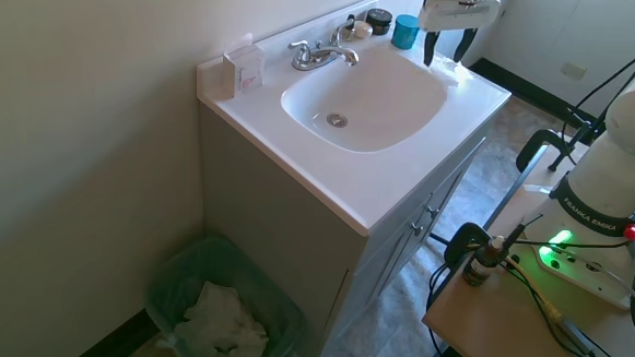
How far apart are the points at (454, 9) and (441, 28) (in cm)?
4.9
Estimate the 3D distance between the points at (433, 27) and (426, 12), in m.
0.042
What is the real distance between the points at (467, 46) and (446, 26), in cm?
10.7
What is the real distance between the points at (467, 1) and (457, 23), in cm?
6.4
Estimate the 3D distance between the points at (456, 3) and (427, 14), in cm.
6.8
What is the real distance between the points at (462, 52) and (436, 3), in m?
0.184
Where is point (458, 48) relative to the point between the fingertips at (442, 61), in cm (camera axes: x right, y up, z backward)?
3.9, 3.2, 0.3
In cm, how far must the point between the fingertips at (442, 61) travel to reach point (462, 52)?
5.2
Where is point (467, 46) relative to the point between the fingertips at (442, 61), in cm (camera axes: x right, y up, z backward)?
5.4, 3.4, 1.9
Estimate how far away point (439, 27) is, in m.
0.949
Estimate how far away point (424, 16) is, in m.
0.925
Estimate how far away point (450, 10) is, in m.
0.933
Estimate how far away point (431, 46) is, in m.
0.986
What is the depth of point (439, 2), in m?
0.906
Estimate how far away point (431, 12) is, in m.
0.914
